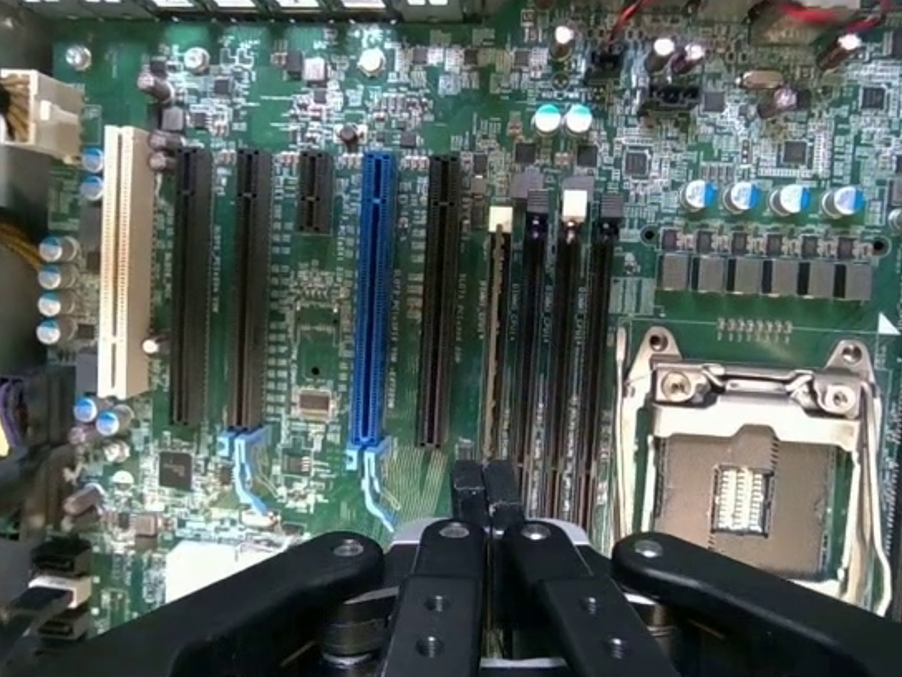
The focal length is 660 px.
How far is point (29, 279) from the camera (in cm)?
21.9
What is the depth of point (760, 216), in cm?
19.4
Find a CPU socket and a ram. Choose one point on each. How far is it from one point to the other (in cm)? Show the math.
CPU socket: at (745, 470), depth ≈ 19.6 cm
Ram: at (493, 339), depth ≈ 20.1 cm
Difference in the image plane ≈ 8.5 cm
Depth difference = 20.1 - 19.6 = 0.5 cm
Distance = √(difference in the image plane² + depth difference²) = √(8.5² + 0.5²) = 8.5 cm
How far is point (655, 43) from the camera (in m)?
0.184
